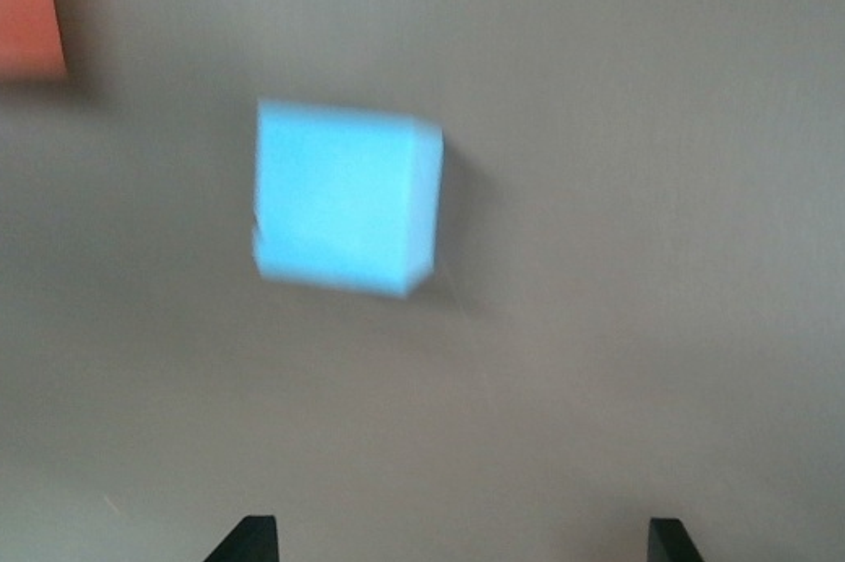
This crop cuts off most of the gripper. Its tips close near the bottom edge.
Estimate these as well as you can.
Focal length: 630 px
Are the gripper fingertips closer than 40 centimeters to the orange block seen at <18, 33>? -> yep
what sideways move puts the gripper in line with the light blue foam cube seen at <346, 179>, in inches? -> 1.9 inches left
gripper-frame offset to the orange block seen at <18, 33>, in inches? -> 7.8 inches left, 6.9 inches up, 4.8 inches forward
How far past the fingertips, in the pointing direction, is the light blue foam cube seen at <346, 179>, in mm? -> roughly 80 millimeters
